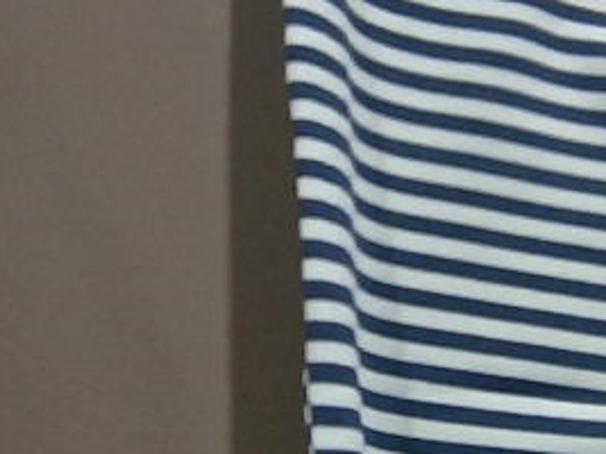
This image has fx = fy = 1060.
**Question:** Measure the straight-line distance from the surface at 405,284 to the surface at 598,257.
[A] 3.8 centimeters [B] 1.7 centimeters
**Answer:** [A] 3.8 centimeters

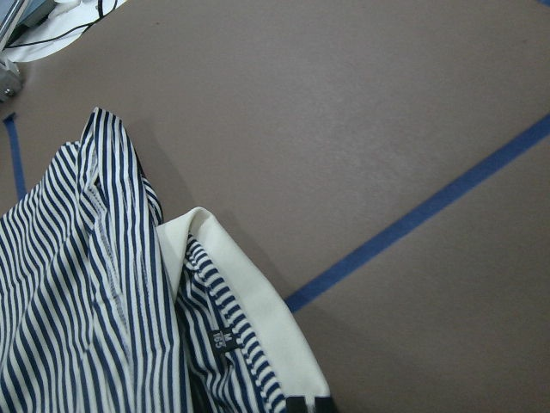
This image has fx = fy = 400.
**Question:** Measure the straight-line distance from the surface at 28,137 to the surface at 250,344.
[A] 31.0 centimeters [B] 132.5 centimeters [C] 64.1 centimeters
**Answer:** [A] 31.0 centimeters

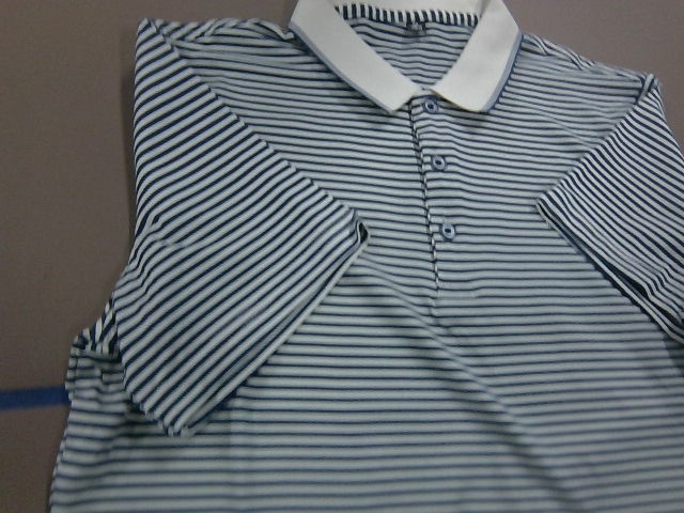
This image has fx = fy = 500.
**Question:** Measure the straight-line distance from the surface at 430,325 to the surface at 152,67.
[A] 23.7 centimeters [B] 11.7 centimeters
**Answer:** [A] 23.7 centimeters

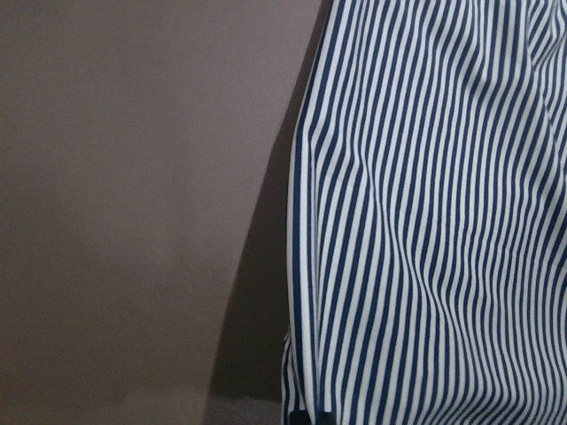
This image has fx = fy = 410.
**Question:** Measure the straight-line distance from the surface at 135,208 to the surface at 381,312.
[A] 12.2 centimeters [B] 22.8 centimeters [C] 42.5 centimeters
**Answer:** [A] 12.2 centimeters

